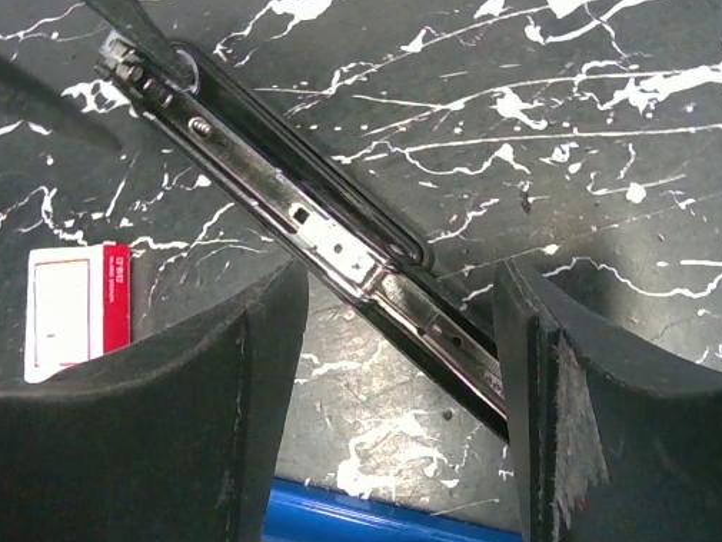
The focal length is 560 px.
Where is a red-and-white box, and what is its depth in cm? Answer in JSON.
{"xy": [79, 315], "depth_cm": 22.4}
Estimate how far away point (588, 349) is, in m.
0.084
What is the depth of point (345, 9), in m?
0.235
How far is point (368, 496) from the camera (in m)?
0.208
